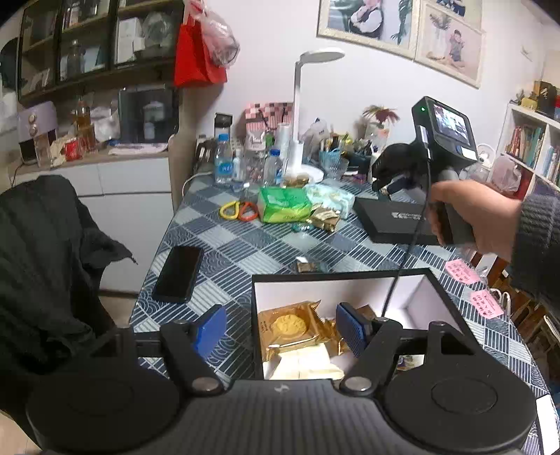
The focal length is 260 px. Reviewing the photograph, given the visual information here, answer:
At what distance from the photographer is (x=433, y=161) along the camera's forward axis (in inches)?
9.75

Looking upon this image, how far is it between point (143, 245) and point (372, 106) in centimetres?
121.8

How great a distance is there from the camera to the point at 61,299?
1.132ft

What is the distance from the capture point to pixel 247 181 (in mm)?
856

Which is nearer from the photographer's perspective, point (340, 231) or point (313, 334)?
point (313, 334)

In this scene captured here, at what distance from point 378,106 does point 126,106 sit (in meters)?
1.080

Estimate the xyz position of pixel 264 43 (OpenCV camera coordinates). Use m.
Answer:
(-0.076, -0.904, 0.913)

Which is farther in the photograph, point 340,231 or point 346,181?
point 346,181

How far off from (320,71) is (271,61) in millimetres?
233

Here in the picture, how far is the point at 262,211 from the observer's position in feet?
2.222

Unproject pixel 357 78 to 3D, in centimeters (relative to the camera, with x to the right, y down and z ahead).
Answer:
(36.9, -79.9, 103.0)

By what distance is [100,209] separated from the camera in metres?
0.903

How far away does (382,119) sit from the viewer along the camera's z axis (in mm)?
1048

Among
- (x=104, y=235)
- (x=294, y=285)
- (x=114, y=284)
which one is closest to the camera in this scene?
(x=294, y=285)

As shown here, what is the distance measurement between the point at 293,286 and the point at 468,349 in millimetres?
319

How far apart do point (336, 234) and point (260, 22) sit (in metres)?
1.007

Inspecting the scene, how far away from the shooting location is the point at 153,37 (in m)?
0.690

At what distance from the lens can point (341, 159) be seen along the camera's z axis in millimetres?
1020

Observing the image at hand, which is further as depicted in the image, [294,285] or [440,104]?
[294,285]

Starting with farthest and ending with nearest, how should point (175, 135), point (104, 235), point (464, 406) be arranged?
point (175, 135), point (104, 235), point (464, 406)

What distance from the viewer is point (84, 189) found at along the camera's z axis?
83.8 centimetres

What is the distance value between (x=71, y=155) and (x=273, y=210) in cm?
89.7

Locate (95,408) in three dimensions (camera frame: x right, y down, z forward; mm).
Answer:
(-46, 41, 43)
